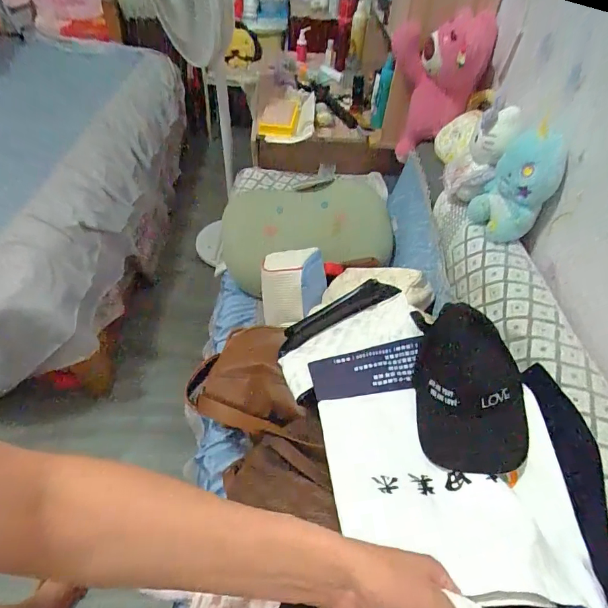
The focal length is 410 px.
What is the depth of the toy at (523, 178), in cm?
81.8
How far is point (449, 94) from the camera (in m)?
1.05
